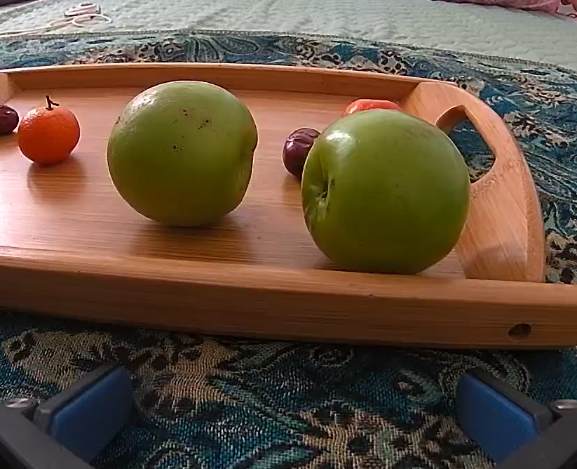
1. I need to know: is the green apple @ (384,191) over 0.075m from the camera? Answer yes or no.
Yes.
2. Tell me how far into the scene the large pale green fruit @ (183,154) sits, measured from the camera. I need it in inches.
7.2in.
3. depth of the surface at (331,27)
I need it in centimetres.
67.4cm.
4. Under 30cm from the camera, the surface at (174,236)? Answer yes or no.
Yes.
